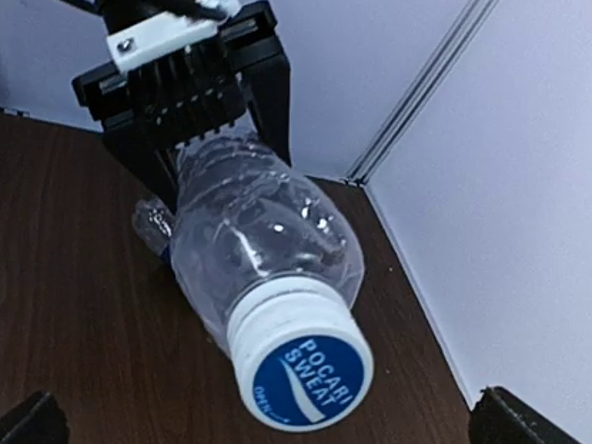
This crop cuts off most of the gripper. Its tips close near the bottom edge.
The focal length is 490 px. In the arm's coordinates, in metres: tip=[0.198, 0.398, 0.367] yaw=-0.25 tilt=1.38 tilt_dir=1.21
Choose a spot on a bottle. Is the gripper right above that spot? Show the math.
Bottle: pixel (266, 250)
Where the gripper would land: (270, 428)
Error right in the picture ≈ -0.004 m
Error up in the picture ≈ 0.048 m
Picture right, in the arm's axes = (cos(yaw), sin(yaw)) = (cos(-0.25), sin(-0.25)) = (0.969, -0.247)
Picture up, in the arm's axes = (-sin(yaw), cos(yaw)) = (0.247, 0.969)
Move = error right * picture right + error up * picture up = -0.004 * (0.969, -0.247) + 0.048 * (0.247, 0.969) = (0.008, 0.048) m
Target = tip + move = (0.198, 0.398) + (0.008, 0.048) = (0.206, 0.446) m
Length of the move = sqrt(0.008^2 + 0.048^2) = 0.049 m
Lined up (within 0.02 m)? 0.049 >= 0.02, so no
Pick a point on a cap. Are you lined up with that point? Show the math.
Cap: pixel (301, 356)
Where the gripper would land: (270, 428)
Error right in the picture ≈ 0.000 m
Error up in the picture ≈ 0.010 m
Picture right, in the arm's axes = (cos(yaw), sin(yaw)) = (cos(-0.25), sin(-0.25)) = (0.969, -0.247)
Picture up, in the arm's axes = (-sin(yaw), cos(yaw)) = (0.247, 0.969)
Move = error right * picture right + error up * picture up = 0.000 * (0.969, -0.247) + 0.010 * (0.247, 0.969) = (0.002, 0.010) m
Target = tip + move = (0.198, 0.398) + (0.002, 0.010) = (0.200, 0.408) m
Length of the move = sqrt(0.002^2 + 0.010^2) = 0.010 m
Lined up (within 0.02 m)? 0.010 < 0.02, so yes
